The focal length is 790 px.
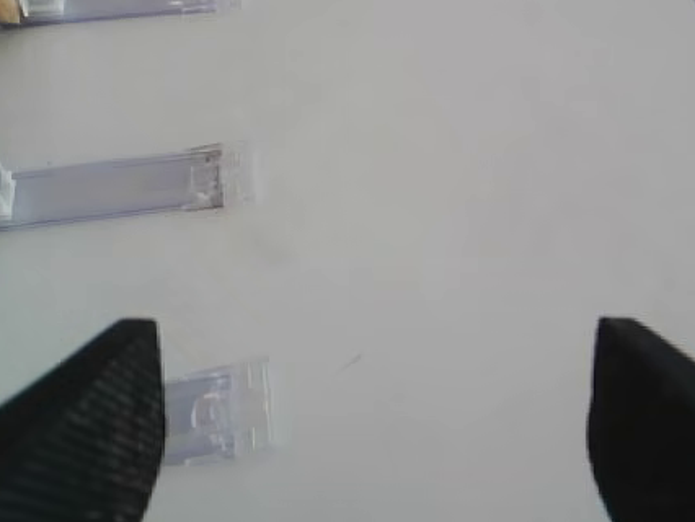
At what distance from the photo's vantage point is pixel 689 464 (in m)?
0.090

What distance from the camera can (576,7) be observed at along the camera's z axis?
47.3cm

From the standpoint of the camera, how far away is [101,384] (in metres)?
0.100

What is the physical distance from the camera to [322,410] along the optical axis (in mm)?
338

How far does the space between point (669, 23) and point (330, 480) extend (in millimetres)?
333

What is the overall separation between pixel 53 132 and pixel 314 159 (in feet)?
0.458

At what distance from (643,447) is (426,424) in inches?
9.26

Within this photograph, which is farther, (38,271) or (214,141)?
(214,141)

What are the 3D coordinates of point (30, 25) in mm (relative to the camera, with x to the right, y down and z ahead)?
(-187, -139, 472)

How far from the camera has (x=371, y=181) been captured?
0.403m

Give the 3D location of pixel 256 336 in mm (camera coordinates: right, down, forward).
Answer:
(-40, 33, 357)

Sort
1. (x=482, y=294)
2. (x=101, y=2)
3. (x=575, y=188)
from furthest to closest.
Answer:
(x=101, y=2) > (x=575, y=188) > (x=482, y=294)

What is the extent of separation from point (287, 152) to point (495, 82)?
0.125 metres

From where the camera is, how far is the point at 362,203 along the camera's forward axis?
39.6 cm

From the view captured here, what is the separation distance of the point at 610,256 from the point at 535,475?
0.114 m

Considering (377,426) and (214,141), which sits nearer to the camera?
(377,426)

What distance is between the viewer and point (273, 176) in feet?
1.332

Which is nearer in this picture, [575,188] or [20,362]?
[20,362]

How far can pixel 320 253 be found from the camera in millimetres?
380

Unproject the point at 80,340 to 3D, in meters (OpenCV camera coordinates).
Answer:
(-0.117, 0.034, 0.359)

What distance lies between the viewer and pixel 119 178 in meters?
0.407

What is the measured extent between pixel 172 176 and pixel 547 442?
22.1cm

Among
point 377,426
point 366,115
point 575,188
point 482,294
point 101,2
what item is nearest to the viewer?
point 377,426
